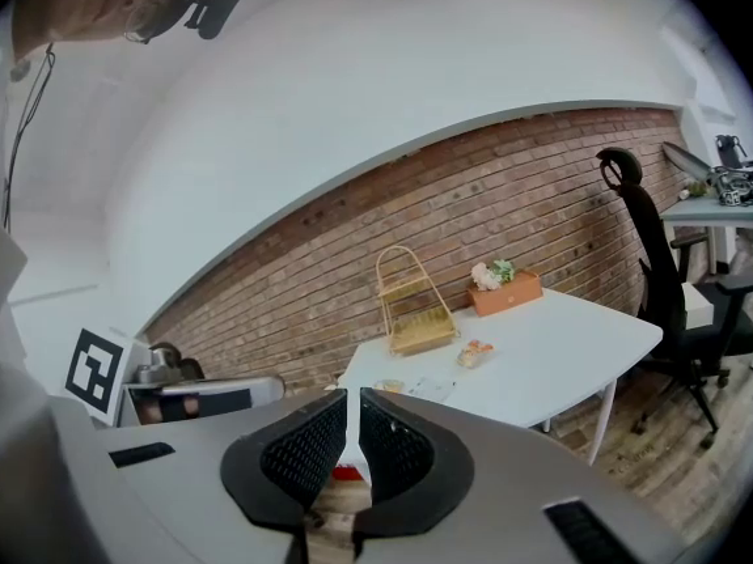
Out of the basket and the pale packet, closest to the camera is the pale packet.
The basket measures 25 centimeters across.
